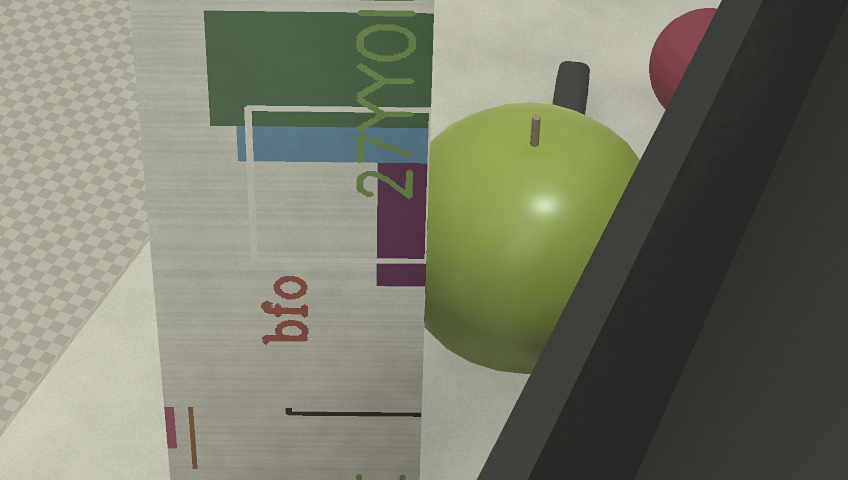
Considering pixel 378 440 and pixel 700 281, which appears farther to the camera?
pixel 700 281

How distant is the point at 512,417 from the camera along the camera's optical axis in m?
0.533

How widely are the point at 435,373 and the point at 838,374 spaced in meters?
0.121

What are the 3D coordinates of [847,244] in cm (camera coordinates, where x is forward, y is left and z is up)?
(74.3, -13.5, -0.1)

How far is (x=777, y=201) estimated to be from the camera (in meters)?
0.756

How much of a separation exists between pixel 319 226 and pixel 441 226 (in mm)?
112

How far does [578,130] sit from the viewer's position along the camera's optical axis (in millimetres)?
674

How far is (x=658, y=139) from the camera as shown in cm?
60.1

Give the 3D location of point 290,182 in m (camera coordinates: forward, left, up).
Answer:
(0.543, 0.031, 0.013)

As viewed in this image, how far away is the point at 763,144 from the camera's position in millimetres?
728

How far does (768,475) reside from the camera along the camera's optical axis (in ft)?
2.211

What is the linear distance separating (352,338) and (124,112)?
128.6cm

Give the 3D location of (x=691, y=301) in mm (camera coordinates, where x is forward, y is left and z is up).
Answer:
(678, -78, -18)

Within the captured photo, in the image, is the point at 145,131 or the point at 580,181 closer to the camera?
the point at 145,131

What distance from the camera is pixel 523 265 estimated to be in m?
0.653

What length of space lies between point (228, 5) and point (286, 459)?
0.152 meters

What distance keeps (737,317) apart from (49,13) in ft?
4.241

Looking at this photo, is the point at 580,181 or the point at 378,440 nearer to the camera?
the point at 378,440

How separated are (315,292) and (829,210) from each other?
0.244m

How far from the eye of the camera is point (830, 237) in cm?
74.5

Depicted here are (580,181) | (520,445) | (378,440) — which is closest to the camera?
(520,445)

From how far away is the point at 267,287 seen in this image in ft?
1.862

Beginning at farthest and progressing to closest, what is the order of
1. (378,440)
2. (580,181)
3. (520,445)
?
(580,181)
(378,440)
(520,445)
